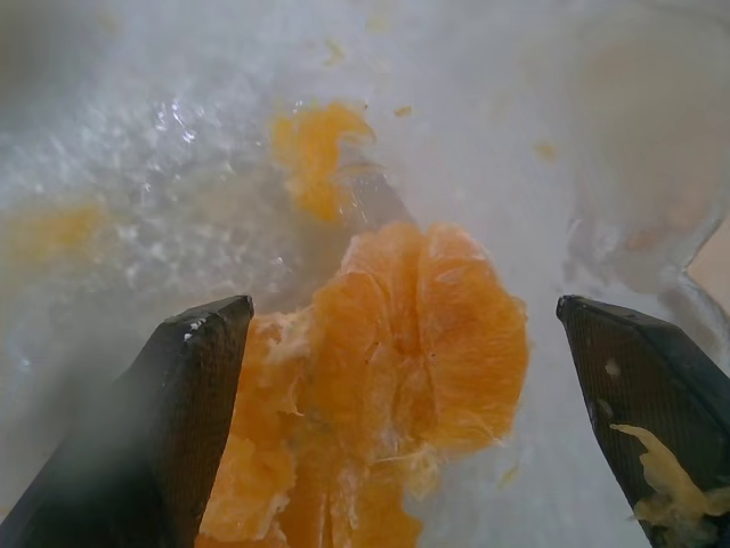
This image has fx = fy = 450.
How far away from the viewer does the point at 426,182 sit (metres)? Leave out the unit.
0.136
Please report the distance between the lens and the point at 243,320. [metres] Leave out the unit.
0.098
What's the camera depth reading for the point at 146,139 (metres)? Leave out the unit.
0.133
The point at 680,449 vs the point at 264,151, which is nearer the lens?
point at 680,449
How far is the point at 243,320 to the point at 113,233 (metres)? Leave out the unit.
0.059
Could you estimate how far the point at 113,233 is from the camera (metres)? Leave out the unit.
0.128
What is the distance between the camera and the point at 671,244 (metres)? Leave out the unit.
0.139
